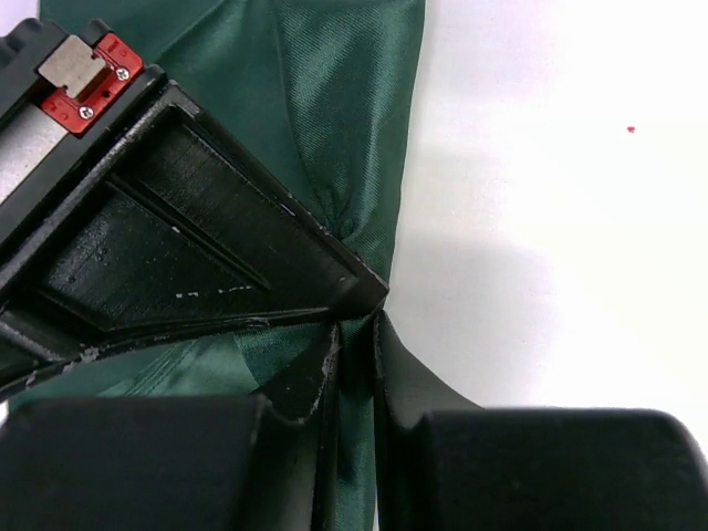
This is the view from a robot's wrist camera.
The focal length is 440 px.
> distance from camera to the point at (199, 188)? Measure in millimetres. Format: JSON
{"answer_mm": 102}
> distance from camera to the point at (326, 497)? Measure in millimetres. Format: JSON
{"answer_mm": 86}
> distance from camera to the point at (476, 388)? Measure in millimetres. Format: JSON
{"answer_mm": 143}
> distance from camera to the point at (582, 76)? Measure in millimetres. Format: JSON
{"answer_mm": 127}
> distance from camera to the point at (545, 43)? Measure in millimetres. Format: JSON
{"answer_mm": 131}
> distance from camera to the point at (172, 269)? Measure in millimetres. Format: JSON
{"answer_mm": 105}
